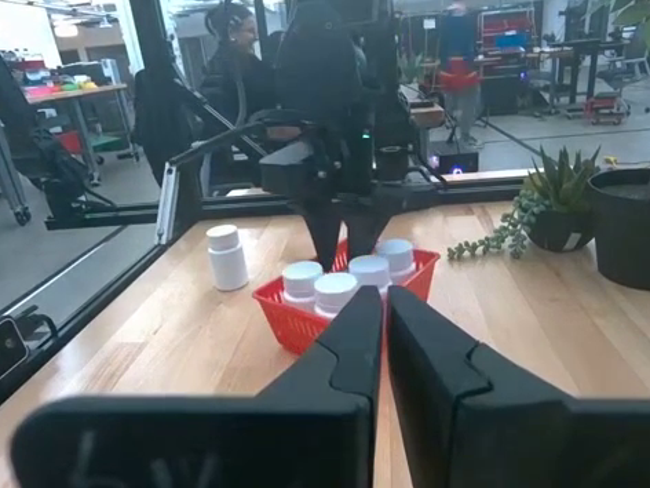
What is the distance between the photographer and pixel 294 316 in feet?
1.183

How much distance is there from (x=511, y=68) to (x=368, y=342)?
4433mm

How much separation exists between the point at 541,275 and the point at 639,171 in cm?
15.7

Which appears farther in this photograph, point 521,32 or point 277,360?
point 521,32

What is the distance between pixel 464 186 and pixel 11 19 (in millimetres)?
4269

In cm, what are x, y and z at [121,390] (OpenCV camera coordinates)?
(-17.3, 12.5, 38.7)

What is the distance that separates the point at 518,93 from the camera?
3.945 meters

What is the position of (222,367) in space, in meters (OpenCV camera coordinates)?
(-0.091, 0.109, 0.400)

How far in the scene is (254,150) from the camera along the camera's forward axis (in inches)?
29.39

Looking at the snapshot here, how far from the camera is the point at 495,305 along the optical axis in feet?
1.448

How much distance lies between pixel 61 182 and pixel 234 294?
499mm

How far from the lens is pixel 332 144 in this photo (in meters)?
0.366

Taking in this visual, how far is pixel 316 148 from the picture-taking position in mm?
369

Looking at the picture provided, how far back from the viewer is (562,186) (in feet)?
1.634

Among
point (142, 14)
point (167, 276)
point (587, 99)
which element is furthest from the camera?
point (587, 99)

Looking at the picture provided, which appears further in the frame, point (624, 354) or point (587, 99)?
point (587, 99)

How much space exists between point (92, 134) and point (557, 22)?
13.949 feet

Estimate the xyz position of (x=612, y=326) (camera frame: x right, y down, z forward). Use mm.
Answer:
(257, 73, 389)

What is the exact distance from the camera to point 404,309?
0.291 feet

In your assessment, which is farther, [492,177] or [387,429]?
[492,177]

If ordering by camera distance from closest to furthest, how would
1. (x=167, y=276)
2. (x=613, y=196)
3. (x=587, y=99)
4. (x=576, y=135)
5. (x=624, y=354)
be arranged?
(x=624, y=354) → (x=613, y=196) → (x=167, y=276) → (x=576, y=135) → (x=587, y=99)

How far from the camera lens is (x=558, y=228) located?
0.511 metres

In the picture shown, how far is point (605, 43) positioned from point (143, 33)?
4417 mm
